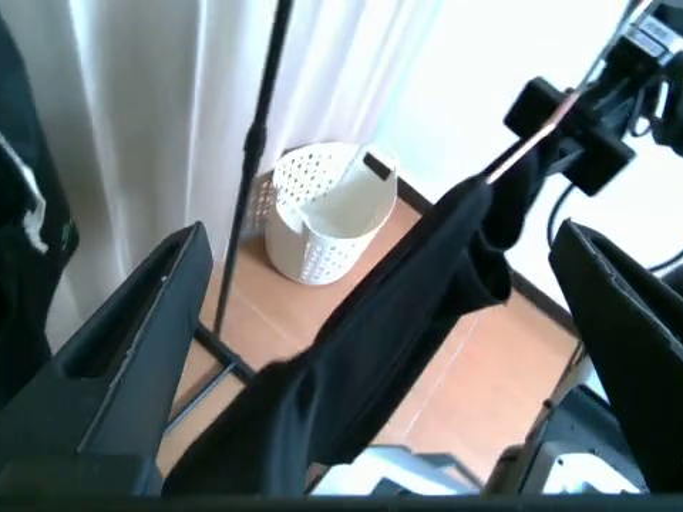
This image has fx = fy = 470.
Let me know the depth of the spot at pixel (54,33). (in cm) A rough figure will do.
57
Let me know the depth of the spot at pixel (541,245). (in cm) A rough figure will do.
172
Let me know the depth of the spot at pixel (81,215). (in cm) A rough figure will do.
80
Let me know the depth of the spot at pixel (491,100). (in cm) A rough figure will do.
159
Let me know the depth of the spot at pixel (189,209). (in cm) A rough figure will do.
114
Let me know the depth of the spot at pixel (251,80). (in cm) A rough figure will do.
94
